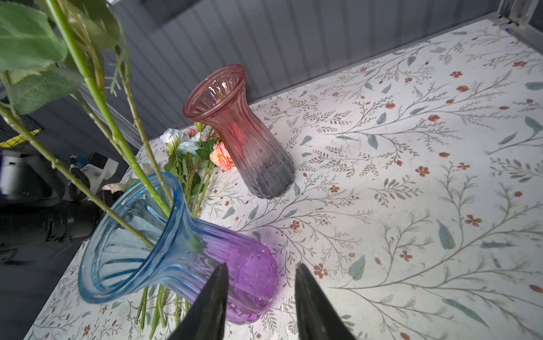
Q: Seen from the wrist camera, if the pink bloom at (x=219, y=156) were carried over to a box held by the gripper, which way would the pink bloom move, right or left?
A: right
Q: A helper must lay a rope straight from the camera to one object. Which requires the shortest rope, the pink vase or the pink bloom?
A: the pink vase
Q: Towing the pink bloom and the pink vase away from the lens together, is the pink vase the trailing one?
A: yes
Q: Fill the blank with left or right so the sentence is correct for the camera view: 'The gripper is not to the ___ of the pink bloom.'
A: left
